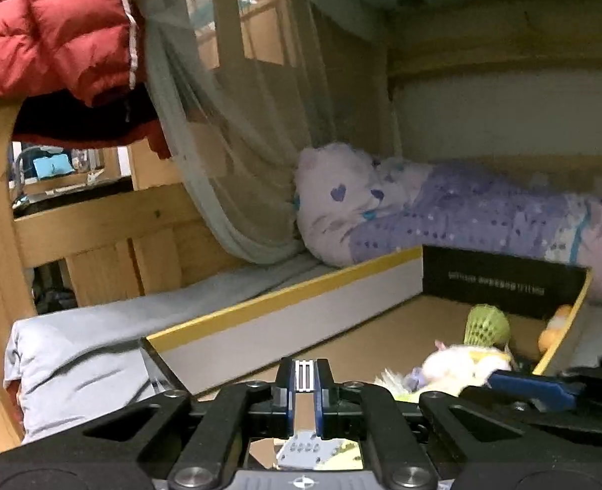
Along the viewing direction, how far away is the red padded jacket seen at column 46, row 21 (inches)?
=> About 15.7in.
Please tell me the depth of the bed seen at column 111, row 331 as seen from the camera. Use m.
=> It's 0.496m away.
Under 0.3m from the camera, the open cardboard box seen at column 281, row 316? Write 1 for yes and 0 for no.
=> 0
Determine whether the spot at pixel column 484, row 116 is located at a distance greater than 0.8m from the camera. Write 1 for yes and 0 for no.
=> 1
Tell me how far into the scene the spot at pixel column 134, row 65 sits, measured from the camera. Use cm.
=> 48.2cm, roughly.
